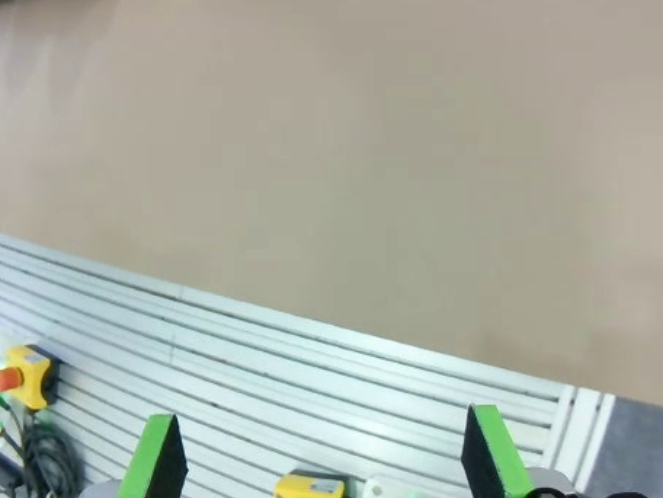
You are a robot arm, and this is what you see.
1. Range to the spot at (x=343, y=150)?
45 cm from the camera.
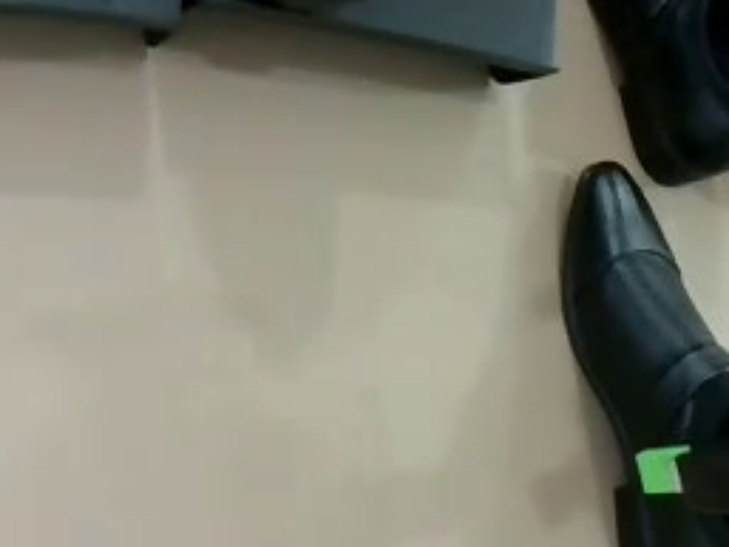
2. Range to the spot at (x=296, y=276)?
53 cm from the camera.
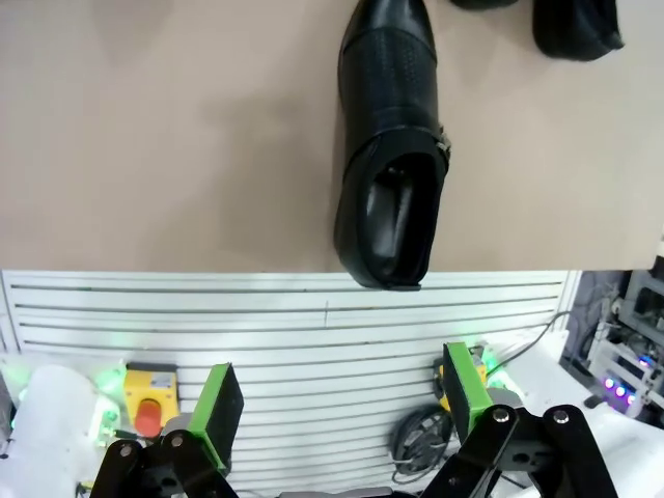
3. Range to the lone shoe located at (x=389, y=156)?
24 cm from the camera.
